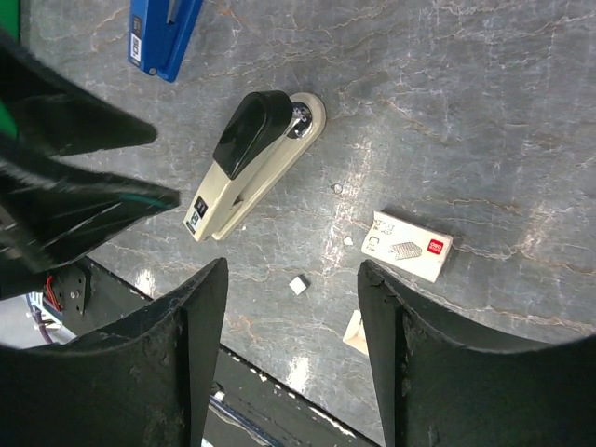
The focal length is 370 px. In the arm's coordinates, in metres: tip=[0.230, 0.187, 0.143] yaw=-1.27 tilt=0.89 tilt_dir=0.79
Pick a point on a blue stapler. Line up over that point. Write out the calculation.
Blue stapler: at (163, 32)
Where the gripper would land: (377, 230)
Error right in the image ≈ -0.184 m
Error up in the image ≈ 0.161 m
Image right, in the arm's axes = (cos(yaw), sin(yaw)) = (cos(-1.27), sin(-1.27)) = (0.296, -0.955)
Image up, in the arm's axes = (-sin(yaw), cos(yaw)) = (0.955, 0.296)
Move = error right × image right + error up × image up = -0.184 × (0.296, -0.955) + 0.161 × (0.955, 0.296) = (0.099, 0.223) m
Target = tip + move = (0.230, 0.187) + (0.099, 0.223) = (0.329, 0.410) m
Distance to move = √(0.099² + 0.223²) = 0.244 m
Already lined up (within 0.02 m)? 0.244 ≥ 0.02, so no
